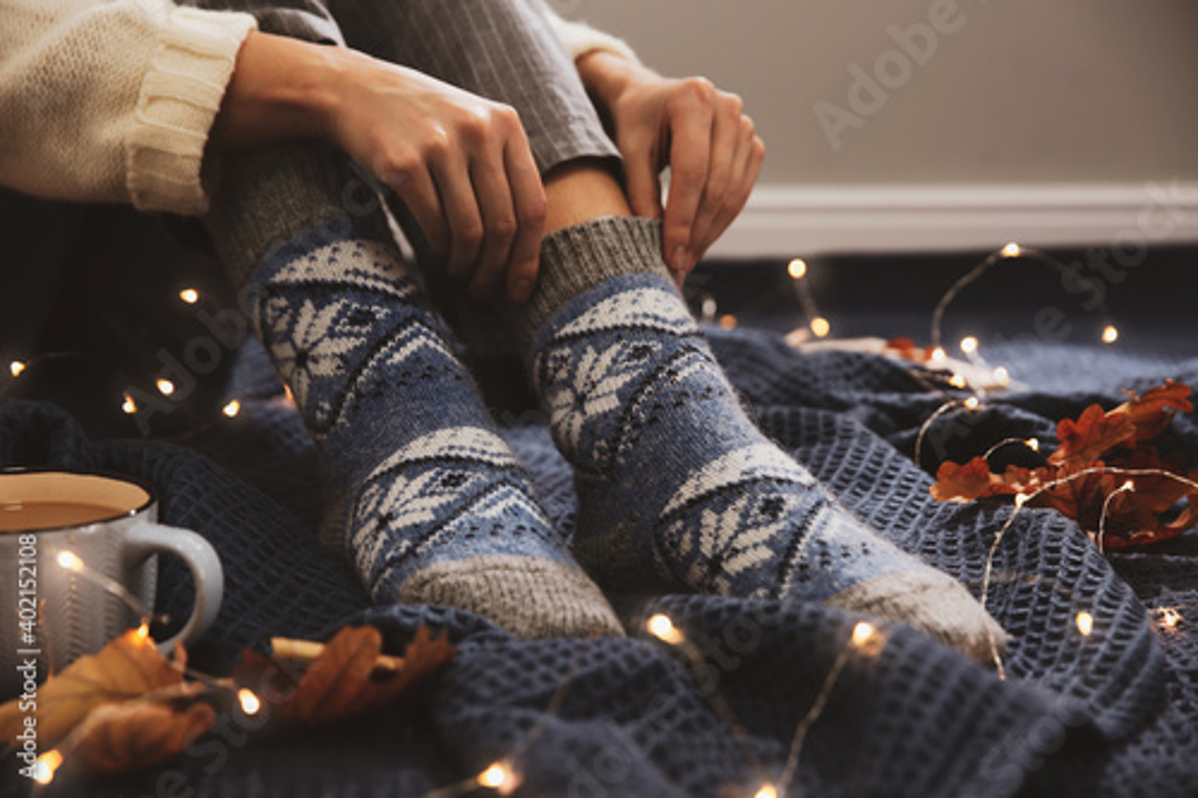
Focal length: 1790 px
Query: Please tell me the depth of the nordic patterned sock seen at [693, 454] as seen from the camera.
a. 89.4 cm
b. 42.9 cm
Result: a
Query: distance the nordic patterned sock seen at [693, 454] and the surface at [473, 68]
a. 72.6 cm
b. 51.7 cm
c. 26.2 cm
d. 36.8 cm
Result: c
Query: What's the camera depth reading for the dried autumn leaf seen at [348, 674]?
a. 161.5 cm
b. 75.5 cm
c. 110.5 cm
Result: b
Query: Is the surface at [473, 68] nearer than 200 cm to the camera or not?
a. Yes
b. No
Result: a
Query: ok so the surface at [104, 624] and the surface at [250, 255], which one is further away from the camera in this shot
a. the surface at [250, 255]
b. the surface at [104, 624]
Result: a
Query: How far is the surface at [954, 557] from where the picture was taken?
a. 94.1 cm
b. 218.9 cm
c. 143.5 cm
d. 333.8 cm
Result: a
